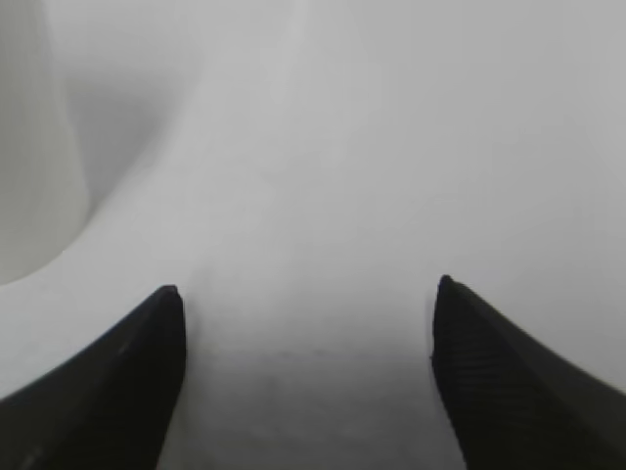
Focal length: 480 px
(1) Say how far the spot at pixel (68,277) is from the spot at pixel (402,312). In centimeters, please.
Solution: 9.3
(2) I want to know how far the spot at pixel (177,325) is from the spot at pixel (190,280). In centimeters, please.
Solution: 2.5
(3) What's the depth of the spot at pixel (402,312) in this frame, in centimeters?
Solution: 13.3
